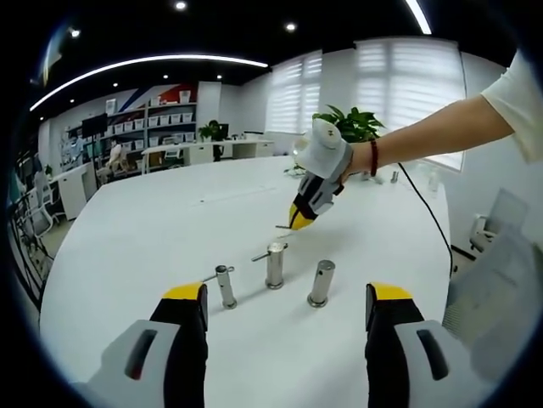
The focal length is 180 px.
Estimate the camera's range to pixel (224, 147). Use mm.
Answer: approximately 4302 mm
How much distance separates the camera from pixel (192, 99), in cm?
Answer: approximately 406.2 cm
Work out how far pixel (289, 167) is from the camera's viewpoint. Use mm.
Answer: approximately 950 mm
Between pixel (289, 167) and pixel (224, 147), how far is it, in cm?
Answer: approximately 393.3 cm
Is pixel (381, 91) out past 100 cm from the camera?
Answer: yes
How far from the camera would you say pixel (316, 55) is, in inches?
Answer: approximately 98.4 in
